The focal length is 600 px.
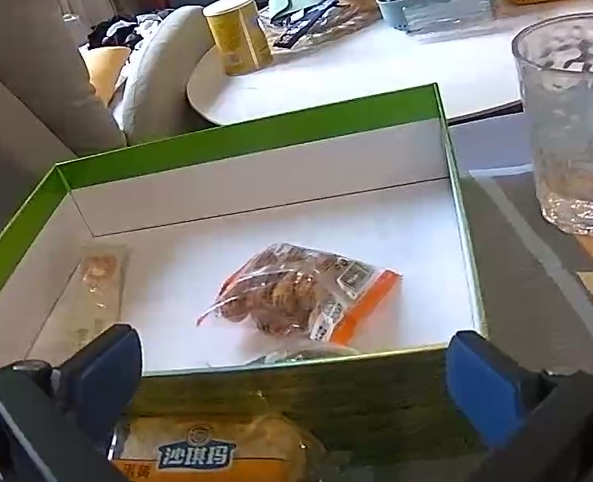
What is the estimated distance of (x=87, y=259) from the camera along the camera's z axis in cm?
38.4

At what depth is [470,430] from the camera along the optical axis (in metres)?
0.214

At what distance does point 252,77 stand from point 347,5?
0.237m

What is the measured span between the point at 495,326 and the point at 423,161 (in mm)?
137

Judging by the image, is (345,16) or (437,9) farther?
(345,16)

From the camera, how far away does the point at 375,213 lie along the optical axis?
0.376m

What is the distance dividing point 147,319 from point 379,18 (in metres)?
0.779

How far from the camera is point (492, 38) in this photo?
77.2 centimetres

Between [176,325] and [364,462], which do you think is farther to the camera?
[176,325]

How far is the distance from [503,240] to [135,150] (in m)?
0.247

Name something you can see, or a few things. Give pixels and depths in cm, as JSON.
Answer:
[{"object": "yellow snack bar", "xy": [208, 455], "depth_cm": 20.6}, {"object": "green box", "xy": [200, 150], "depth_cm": 39.1}]

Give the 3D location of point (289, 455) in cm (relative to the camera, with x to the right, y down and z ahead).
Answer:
(-0.2, 7.6, 20.3)

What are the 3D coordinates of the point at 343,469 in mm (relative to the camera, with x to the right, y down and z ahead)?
(19, 91, 226)

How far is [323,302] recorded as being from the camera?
0.956ft

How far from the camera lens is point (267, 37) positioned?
0.962 metres

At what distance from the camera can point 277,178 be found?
39.6 centimetres

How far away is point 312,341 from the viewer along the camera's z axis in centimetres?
28.1

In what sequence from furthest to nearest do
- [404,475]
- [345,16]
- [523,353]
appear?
[345,16]
[523,353]
[404,475]
